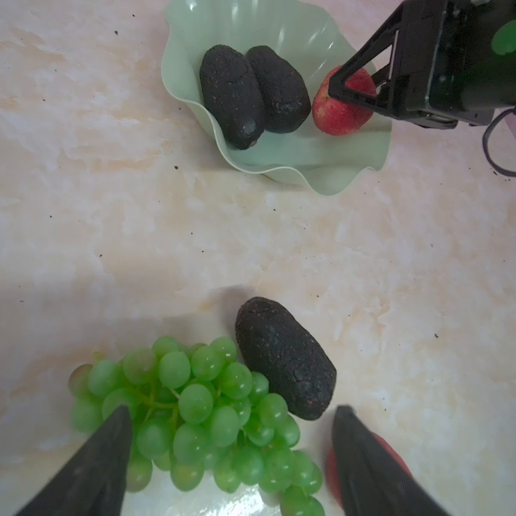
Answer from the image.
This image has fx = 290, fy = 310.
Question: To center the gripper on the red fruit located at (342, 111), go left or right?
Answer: Right, that's it.

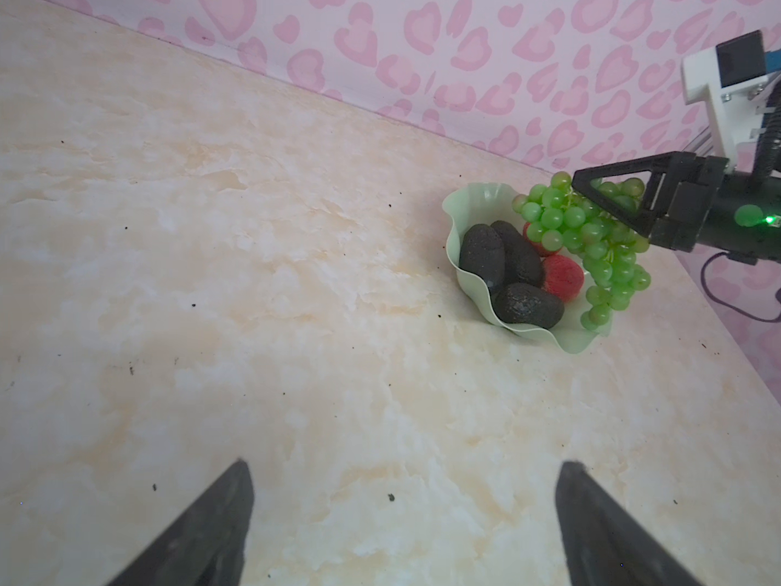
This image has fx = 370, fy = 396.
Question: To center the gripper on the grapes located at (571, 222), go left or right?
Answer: Right, that's it.

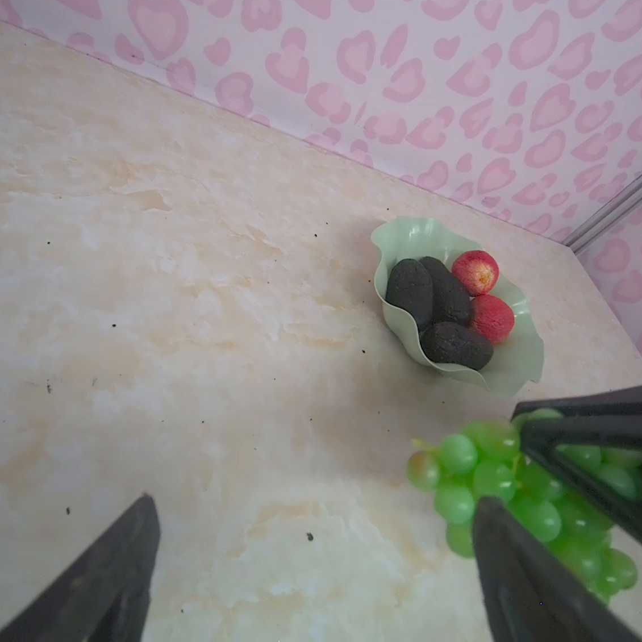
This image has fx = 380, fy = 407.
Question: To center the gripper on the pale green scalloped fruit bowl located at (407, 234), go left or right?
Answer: Right, that's it.

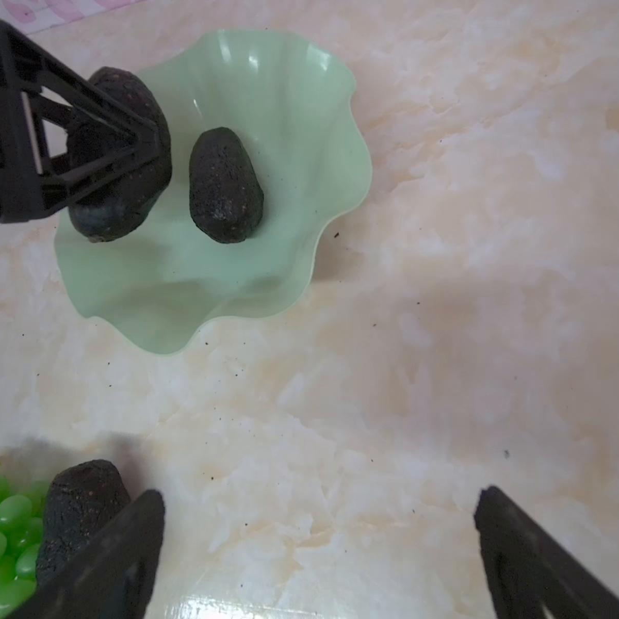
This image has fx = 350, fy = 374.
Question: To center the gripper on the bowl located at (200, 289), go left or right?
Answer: Left, that's it.

